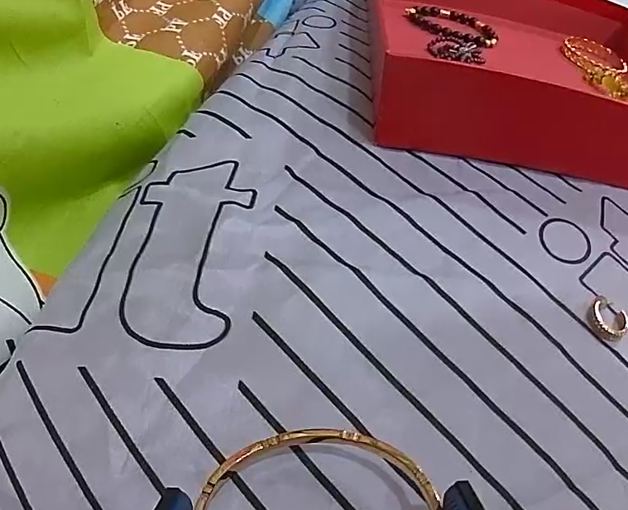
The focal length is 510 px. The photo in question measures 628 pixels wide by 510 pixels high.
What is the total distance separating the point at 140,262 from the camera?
0.584ft

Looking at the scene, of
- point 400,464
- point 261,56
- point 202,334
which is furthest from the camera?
point 261,56

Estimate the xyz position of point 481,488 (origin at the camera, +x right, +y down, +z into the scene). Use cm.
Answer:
(4.9, 6.5, 12.9)

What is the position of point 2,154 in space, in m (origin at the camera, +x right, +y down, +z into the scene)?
(-0.127, -0.048, 0.181)

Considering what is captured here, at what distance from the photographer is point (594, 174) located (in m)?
0.23

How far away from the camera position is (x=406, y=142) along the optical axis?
230 millimetres

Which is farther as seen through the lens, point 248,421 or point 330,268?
point 330,268

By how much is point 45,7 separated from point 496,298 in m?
0.24

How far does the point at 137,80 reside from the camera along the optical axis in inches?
9.69

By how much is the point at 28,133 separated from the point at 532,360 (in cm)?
21.7

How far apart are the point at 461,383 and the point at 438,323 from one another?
23 mm

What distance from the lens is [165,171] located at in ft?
0.70

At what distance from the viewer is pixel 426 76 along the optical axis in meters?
0.20

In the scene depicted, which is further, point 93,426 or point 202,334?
point 202,334

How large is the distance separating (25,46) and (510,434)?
0.25 metres

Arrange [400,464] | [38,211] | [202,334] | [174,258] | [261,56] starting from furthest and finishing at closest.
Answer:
[261,56] > [38,211] > [174,258] > [202,334] > [400,464]

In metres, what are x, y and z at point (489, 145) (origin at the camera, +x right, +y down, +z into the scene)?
(0.081, -0.054, 0.226)

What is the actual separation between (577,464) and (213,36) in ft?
0.95

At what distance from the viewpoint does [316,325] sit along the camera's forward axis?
0.537ft

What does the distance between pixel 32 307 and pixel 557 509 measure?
8.11 inches

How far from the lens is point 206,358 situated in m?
0.15

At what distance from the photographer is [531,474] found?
0.433 ft

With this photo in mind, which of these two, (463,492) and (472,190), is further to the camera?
(472,190)
